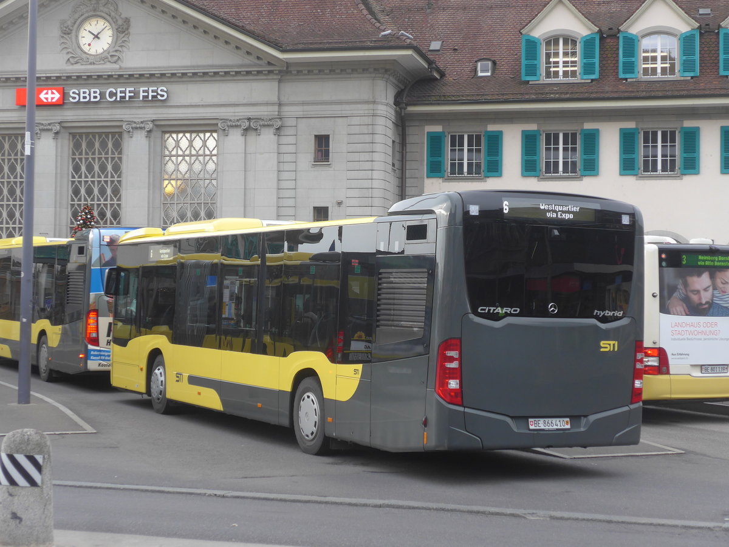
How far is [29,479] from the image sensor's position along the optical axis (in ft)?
21.2

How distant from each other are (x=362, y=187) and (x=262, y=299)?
22.0 m

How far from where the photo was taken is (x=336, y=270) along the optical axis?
11.3m

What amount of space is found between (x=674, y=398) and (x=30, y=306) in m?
9.73

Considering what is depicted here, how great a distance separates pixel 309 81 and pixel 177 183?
6084 millimetres

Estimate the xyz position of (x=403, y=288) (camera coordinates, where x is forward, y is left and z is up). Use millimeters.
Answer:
(10195, -387, -153)

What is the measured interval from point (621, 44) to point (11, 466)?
31.1m

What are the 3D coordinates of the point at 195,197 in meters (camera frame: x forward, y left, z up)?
(36.47, 5.95, 2.69)

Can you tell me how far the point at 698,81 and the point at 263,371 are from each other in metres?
25.6

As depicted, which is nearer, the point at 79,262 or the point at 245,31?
the point at 79,262

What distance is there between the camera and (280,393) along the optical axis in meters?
12.3

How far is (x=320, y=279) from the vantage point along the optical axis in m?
11.6

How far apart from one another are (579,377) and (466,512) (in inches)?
92.3

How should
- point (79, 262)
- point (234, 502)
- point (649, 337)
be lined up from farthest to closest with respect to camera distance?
1. point (79, 262)
2. point (649, 337)
3. point (234, 502)

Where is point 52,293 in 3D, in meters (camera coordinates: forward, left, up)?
(20.75, 6.26, -0.40)

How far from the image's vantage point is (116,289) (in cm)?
1733

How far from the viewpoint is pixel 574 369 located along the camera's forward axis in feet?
33.2

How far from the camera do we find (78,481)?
32.4 feet

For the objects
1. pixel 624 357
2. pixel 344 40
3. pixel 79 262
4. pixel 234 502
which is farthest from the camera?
pixel 344 40

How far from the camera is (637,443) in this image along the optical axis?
1047 cm

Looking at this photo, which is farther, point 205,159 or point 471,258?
point 205,159

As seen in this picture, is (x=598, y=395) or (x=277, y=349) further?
(x=277, y=349)

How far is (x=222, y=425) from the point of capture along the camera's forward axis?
1466 centimetres
